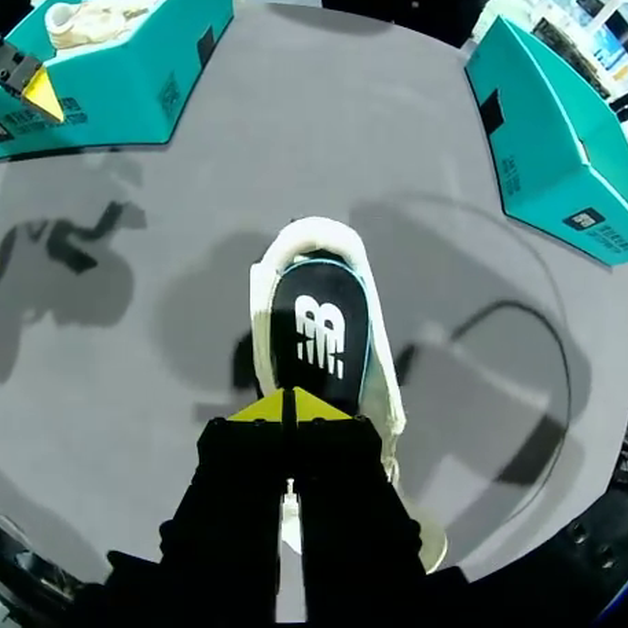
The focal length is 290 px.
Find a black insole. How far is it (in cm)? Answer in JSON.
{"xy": [318, 308], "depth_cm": 16.6}
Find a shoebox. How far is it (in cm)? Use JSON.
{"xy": [122, 88], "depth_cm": 17.9}
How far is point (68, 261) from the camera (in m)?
0.24
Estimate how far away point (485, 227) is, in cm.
27.6
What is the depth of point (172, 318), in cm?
24.0
